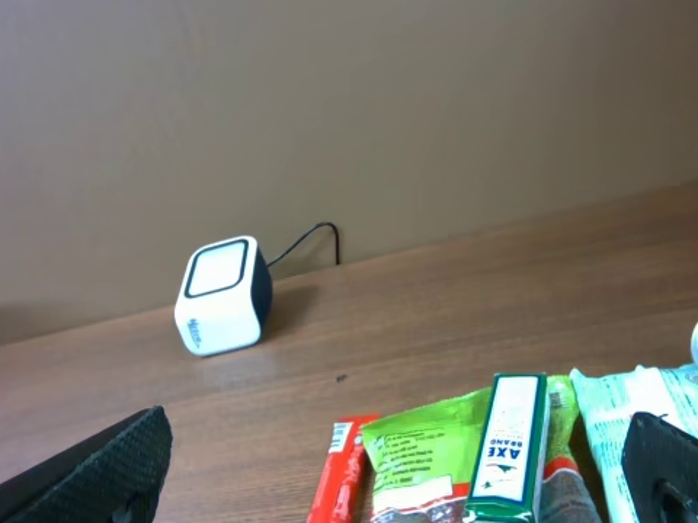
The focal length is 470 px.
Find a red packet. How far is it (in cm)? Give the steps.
Location: (345, 465)
Edge pixels: (324, 464), (362, 474)
Size in the image = sqrt((362 - 324)^2 + (474 - 464)^2) = 39 px
Physical size: about 2.8 cm
Depth = focal length * physical size / size in the image = 470 * 2.8 / 39 = 33.7 cm
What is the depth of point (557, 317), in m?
0.420
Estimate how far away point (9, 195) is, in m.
0.618
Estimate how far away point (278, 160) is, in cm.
58.7
